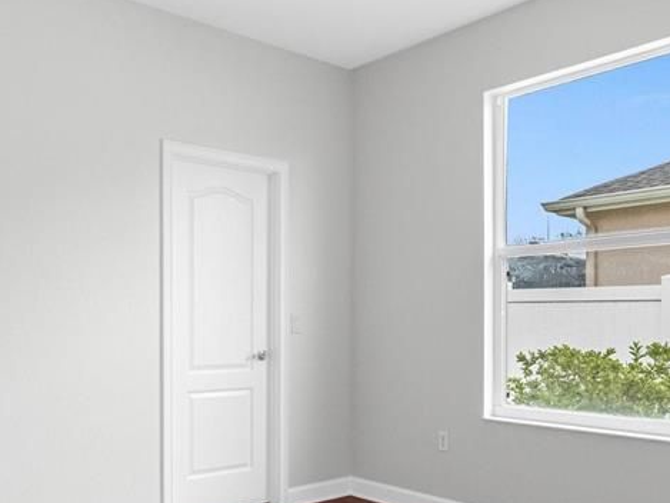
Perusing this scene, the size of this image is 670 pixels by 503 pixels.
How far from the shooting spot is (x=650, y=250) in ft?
12.1

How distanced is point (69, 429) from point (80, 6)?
2184 mm

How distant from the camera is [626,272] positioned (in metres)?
3.78

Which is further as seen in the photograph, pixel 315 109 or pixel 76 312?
pixel 315 109

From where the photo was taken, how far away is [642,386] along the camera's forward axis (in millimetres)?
3657

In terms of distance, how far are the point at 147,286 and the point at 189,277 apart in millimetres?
336

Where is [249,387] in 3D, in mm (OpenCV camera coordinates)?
(-542, 867, 4636)

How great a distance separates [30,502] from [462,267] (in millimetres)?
2685

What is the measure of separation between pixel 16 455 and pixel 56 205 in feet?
4.15

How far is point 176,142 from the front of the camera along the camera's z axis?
171 inches

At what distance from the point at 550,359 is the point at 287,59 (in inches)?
98.6

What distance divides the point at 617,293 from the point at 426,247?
125cm

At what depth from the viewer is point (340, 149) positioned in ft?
17.1

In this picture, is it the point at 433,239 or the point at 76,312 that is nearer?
the point at 76,312

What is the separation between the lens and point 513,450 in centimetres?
406

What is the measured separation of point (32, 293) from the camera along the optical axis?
3678mm

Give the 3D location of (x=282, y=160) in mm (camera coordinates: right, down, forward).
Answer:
(-339, -560, 4863)

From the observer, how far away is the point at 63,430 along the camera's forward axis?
3.71 metres

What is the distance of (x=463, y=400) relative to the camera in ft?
14.3

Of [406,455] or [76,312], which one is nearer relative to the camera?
[76,312]

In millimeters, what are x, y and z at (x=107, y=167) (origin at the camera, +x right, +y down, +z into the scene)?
(-1208, -431, 4030)
